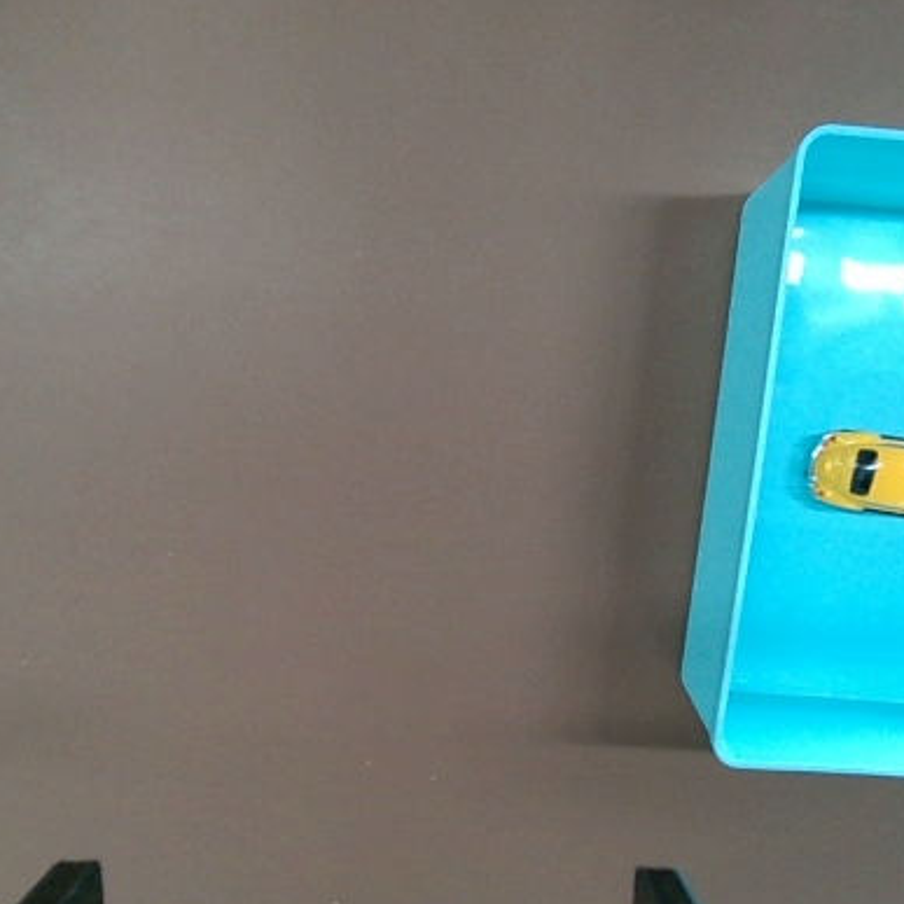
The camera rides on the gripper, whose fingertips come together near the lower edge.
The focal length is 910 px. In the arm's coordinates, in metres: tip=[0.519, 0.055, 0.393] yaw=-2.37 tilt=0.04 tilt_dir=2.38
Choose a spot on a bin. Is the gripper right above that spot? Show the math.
Bin: at (739, 463)
Where the gripper would land: (410, 554)
Gap right in the image ≈ 0.175 m
Gap up in the image ≈ 0.058 m
Image right, in the arm's axes = (cos(yaw), sin(yaw)) = (cos(-2.37), sin(-2.37)) = (-0.717, -0.697)
Image up, in the arm's axes = (-sin(yaw), cos(yaw)) = (0.697, -0.717)
Move = gap right * image right + gap up * image up = 0.175 * (-0.717, -0.697) + 0.058 * (0.697, -0.717) = (-0.085, -0.164) m
New position = tip + move = (0.519, 0.055) + (-0.085, -0.164) = (0.434, -0.109) m
Length of the move = sqrt((-0.085)^2 + (-0.164)^2) = 0.185 m
Lined up (within 0.02 m)? 0.185 >= 0.02, so no
